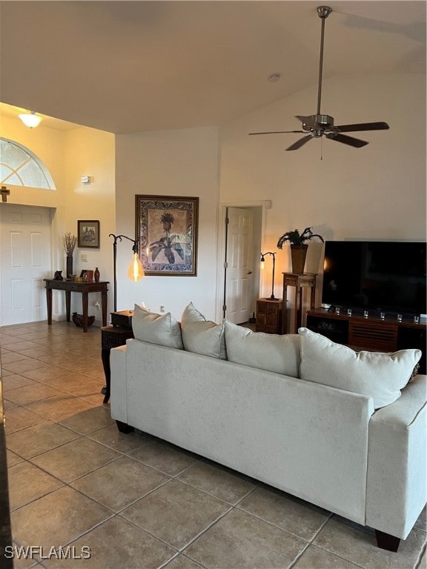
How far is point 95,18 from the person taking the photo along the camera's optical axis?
331cm

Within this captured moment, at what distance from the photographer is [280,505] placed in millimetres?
2314

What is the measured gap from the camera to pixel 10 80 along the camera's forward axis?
4.36 meters

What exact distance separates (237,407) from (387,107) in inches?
167

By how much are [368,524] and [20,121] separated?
713cm

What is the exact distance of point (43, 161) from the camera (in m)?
7.12

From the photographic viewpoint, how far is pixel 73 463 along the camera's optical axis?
2.71 meters

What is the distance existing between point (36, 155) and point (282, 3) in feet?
16.9

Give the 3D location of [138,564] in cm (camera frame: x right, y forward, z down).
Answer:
(-34, 187, 127)

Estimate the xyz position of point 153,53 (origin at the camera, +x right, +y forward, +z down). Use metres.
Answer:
(-0.57, 3.97, -2.21)

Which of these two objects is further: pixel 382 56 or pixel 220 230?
pixel 220 230

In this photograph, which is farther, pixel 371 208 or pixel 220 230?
pixel 220 230

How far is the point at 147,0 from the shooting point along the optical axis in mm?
3105

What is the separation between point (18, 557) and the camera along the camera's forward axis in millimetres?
1920

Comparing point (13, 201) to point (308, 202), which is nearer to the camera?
point (308, 202)

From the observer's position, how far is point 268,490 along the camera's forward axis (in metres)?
2.46

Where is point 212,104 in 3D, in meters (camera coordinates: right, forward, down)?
(-0.01, 5.41, -2.35)

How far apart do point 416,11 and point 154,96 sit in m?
2.89

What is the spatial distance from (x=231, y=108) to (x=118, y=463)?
470cm

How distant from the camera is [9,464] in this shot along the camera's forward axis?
268 cm

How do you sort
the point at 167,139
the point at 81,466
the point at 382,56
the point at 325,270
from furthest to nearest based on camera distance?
the point at 167,139, the point at 325,270, the point at 382,56, the point at 81,466

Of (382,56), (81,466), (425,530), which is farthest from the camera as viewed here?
(382,56)

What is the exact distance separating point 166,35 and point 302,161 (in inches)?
103
